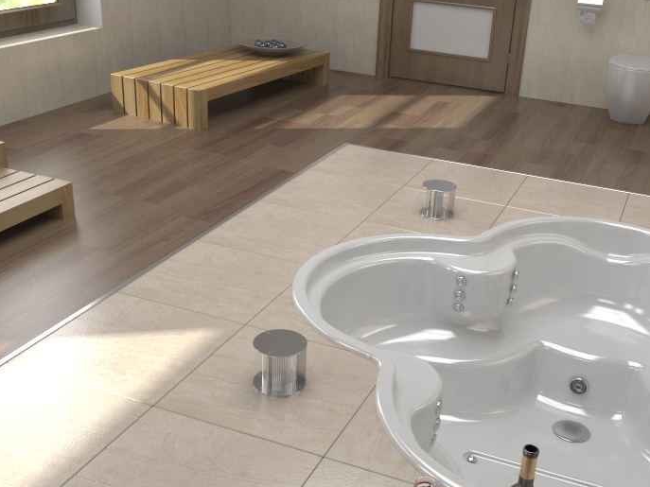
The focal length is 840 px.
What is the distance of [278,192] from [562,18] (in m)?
2.73

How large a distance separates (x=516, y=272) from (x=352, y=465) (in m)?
1.49

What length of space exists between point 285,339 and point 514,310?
1535 millimetres

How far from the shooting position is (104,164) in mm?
4080

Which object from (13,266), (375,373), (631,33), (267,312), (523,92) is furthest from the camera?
(523,92)

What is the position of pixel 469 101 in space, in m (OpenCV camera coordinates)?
(0.97, -0.95, 5.56)

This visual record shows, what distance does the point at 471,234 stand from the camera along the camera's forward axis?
3.45m

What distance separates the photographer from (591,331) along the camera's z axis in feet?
11.6

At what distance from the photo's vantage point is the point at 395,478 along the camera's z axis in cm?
202

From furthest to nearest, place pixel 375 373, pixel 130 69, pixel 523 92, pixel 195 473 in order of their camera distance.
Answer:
pixel 523 92 > pixel 130 69 > pixel 375 373 > pixel 195 473

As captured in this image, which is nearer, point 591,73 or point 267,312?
point 267,312

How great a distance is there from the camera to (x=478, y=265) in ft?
10.8

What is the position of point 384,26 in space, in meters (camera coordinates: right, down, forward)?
(0.43, -1.55, 5.99)

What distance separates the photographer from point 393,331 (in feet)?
11.2

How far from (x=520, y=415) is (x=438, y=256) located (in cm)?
73

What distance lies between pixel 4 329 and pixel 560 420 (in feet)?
6.93

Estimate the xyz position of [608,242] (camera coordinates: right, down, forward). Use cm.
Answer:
(124, 0, 360)

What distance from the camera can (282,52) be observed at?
5488 millimetres

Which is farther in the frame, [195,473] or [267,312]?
[267,312]

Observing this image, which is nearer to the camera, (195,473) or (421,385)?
(195,473)

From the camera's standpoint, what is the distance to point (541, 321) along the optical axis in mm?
3588

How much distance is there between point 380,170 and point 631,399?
5.31 feet

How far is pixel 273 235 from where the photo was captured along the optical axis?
3.36 metres
